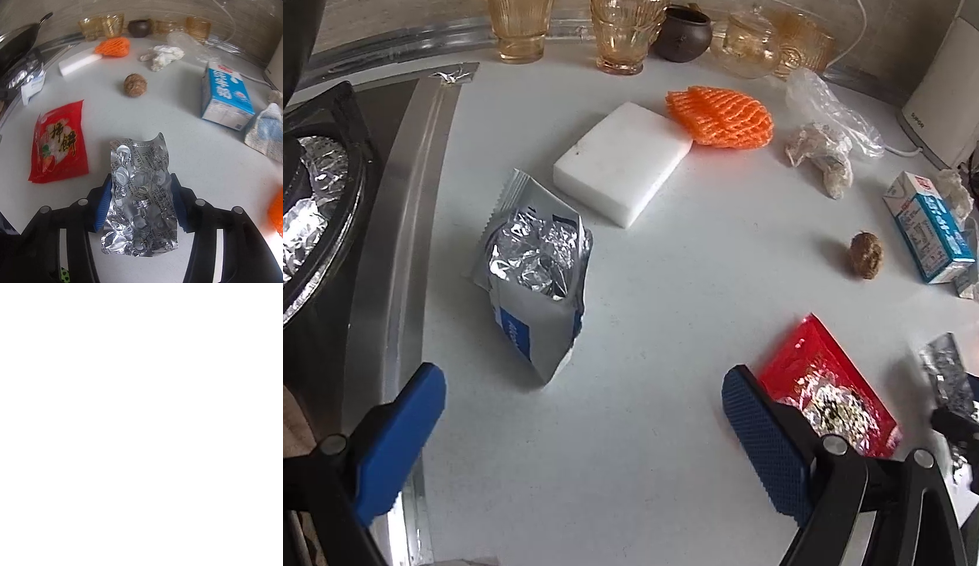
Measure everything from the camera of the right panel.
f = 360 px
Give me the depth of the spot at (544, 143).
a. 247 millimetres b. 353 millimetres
a
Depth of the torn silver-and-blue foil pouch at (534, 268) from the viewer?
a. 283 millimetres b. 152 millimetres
b
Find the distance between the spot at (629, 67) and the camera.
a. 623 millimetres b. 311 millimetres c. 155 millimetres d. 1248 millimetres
b
